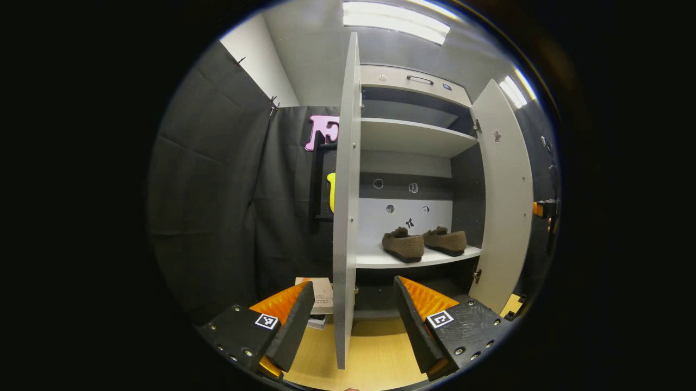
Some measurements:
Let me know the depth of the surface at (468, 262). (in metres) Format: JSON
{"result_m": 0.529}
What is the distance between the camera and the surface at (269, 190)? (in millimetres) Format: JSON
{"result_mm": 1163}
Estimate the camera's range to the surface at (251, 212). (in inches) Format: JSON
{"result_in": 45.1}
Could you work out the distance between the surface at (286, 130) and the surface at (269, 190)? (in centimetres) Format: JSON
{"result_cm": 55.1}
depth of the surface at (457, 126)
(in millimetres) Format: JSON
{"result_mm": 589}
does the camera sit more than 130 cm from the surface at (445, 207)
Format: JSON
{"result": false}
